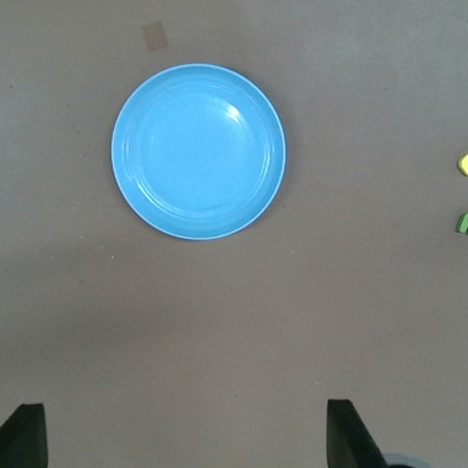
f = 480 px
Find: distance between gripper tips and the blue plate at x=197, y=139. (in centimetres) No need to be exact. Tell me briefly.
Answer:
Close to 42cm.
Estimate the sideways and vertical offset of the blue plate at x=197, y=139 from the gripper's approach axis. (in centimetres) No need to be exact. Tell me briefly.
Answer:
The gripper should go 2cm left and 14cm up.
